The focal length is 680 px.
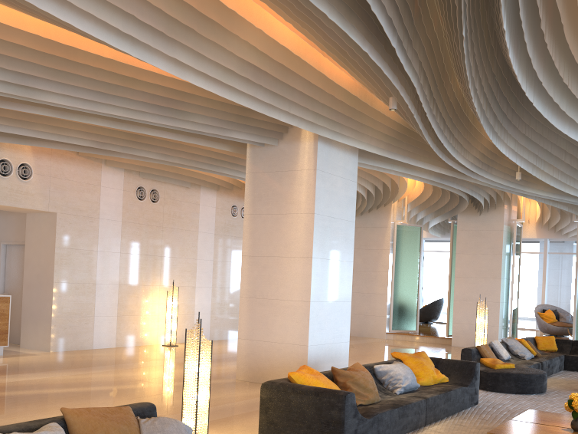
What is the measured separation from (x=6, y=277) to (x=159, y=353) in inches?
142

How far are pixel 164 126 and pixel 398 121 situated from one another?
3.38 meters

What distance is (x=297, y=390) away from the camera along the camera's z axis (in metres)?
5.91

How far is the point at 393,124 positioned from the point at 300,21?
408 cm

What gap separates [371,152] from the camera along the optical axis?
439 inches

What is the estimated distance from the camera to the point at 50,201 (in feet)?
41.5

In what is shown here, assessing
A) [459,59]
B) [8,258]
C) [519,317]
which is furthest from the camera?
[519,317]

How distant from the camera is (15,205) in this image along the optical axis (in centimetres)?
1201

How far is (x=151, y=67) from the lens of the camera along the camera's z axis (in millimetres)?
8208

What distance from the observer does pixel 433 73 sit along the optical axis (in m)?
7.22

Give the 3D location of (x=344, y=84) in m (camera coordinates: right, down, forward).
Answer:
(0.69, -1.61, 8.52)

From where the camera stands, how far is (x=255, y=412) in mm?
7607

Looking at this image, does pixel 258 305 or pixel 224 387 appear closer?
pixel 224 387

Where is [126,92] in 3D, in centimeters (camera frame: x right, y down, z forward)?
(-198, -151, 848)

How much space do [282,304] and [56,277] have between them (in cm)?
514

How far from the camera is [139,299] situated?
568 inches

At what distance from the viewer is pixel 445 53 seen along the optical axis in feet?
24.6

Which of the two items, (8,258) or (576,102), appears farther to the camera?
(8,258)

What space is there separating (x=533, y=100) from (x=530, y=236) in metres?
18.2

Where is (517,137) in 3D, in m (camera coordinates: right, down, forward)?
(3.22, -1.11, 9.71)

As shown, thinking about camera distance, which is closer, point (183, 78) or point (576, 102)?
point (183, 78)

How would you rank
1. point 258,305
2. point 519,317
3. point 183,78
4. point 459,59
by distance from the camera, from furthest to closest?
point 519,317 > point 258,305 > point 183,78 > point 459,59

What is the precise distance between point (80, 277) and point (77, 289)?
0.23 meters
